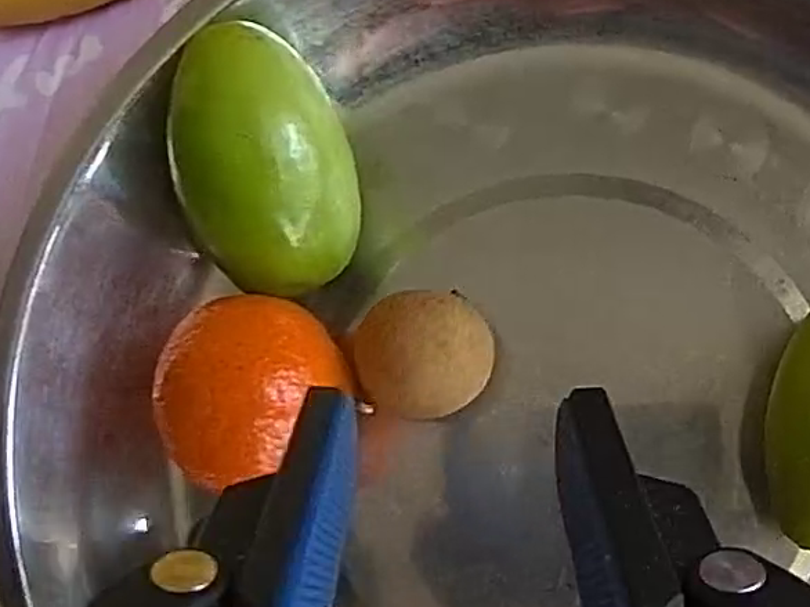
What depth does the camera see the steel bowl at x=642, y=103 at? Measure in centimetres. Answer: 18.5 cm.
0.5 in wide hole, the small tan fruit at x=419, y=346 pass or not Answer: No.
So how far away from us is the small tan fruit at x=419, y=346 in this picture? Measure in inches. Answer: 6.3 in.
